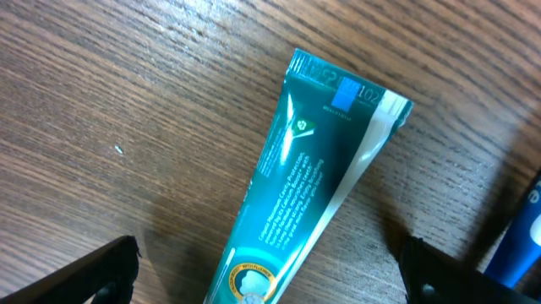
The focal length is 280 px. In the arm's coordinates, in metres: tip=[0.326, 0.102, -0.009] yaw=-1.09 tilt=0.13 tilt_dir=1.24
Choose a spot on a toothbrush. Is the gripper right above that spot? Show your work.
Toothbrush: pixel (517, 253)
Where the gripper would land: (268, 249)
Offset right in the picture ≈ 0.077 m
Offset up in the picture ≈ 0.009 m
Picture right, in the arm's axes = (cos(yaw), sin(yaw)) = (cos(-1.09), sin(-1.09)) = (0.462, -0.887)
Picture up, in the arm's axes = (-sin(yaw), cos(yaw)) = (0.887, 0.462)
Move = offset right · picture right + offset up · picture up = 0.077 · (0.462, -0.887) + 0.009 · (0.887, 0.462) = (0.044, -0.064) m
New position = tip + move = (0.326, 0.102) + (0.044, -0.064) = (0.370, 0.038) m
Distance to move = √(0.044² + (-0.064)²) = 0.078 m
Lined up (within 0.02 m)? 0.078 ≥ 0.02, so no
